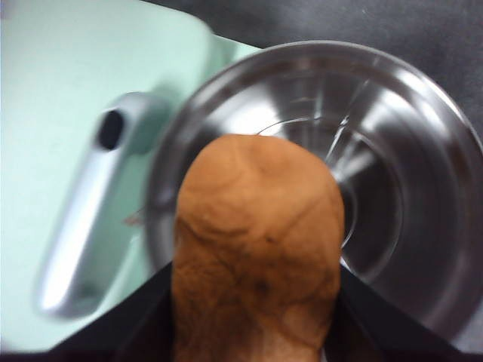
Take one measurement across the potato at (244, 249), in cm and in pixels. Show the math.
True size ≈ 4.2 cm
Edges: (175, 247), (340, 252)
Size in the image = √((340 - 175)² + (252 - 247)²) = 165 px
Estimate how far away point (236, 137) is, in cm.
9.2
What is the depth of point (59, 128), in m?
0.23
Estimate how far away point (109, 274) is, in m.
0.22
